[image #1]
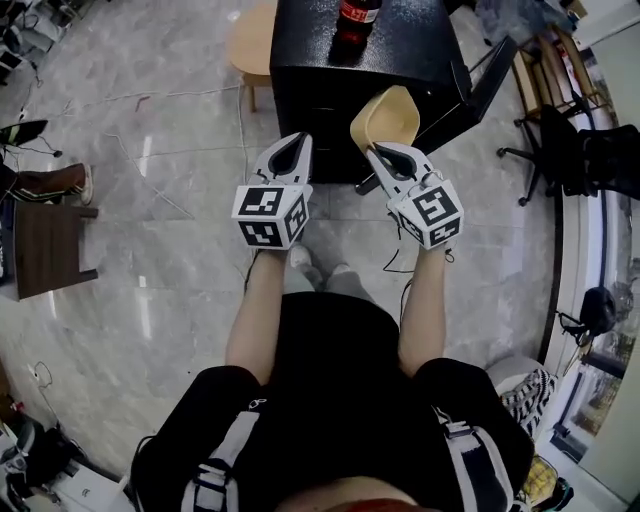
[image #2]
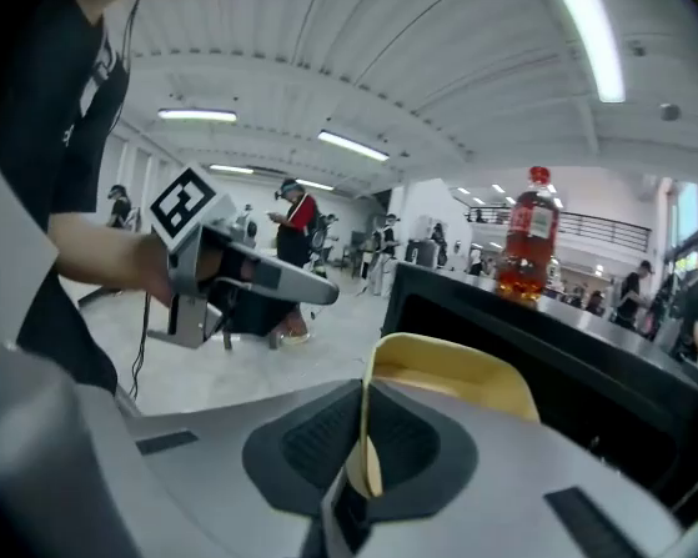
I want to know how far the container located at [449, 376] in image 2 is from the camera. The depth is 138 mm.
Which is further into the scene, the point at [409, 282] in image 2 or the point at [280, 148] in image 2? Farther: the point at [280, 148] in image 2
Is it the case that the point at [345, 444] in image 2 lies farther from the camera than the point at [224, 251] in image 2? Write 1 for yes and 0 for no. 0
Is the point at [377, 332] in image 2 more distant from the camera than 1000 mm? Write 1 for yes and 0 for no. 1
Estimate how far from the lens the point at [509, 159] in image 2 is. The camera is 1845 mm from the point at [509, 159] in image 2.
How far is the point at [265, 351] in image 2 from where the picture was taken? 1481 mm.
